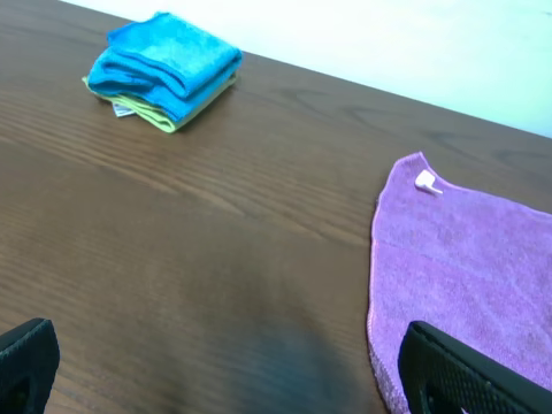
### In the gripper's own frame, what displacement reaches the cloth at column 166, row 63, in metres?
The gripper should go 0.06 m to the left, 0.04 m up and 0.30 m forward.

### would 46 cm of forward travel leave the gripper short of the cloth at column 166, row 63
No

